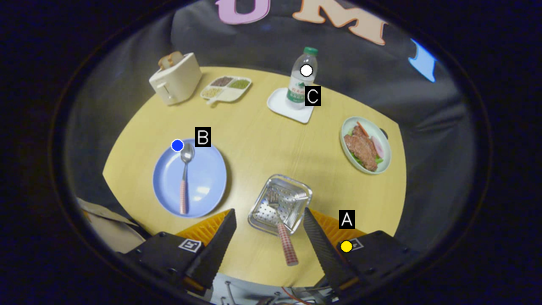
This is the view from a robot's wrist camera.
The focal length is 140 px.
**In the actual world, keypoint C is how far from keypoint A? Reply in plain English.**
My estimate is 369 mm.

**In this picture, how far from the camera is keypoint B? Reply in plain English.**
It's roughly 304 mm from the lens.

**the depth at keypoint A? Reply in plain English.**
Approximately 62 mm.

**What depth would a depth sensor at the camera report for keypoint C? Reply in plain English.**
The depth is 263 mm.

